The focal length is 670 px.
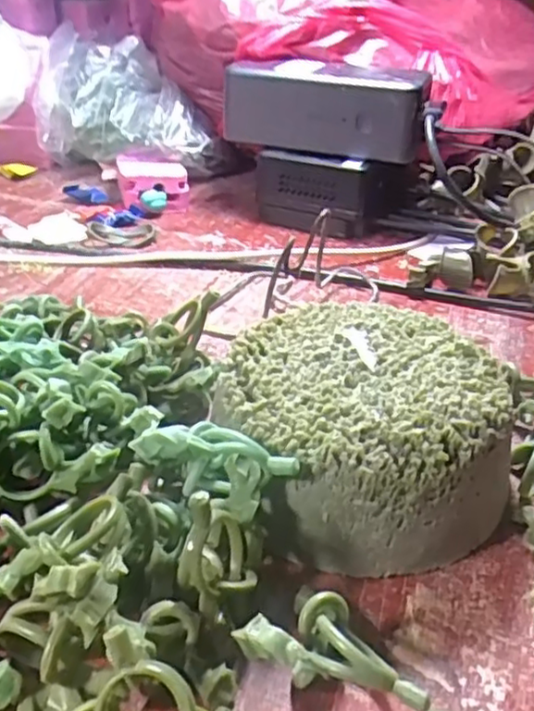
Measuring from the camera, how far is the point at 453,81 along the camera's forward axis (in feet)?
1.501

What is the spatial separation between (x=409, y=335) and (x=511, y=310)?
0.134 meters

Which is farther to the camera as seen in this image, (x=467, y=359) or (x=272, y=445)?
(x=467, y=359)

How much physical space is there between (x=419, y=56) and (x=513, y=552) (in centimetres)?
35.2

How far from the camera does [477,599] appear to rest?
21.3 cm

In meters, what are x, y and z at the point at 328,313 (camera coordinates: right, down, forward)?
(0.025, -0.017, 0.269)

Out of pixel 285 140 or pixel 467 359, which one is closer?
pixel 467 359

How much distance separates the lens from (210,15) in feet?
1.504

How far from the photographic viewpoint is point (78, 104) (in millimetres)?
505

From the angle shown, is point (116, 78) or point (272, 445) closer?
point (272, 445)

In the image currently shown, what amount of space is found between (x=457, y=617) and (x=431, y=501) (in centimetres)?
3.5

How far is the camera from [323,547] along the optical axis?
215mm

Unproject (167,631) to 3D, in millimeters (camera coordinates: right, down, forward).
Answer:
(-26, 73, 178)

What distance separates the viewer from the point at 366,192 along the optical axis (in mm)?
434

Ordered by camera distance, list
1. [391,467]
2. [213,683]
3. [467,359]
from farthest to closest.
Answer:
1. [467,359]
2. [391,467]
3. [213,683]

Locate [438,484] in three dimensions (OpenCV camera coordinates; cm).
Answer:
(5.2, 3.9, 20.7)

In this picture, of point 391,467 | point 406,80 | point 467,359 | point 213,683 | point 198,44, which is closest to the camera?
point 213,683

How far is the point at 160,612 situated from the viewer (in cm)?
17.9

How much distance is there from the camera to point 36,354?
24.8cm

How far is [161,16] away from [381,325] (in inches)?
13.82

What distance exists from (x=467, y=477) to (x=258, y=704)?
90mm

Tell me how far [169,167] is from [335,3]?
0.161 m

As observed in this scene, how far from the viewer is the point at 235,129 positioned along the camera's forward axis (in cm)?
44.5
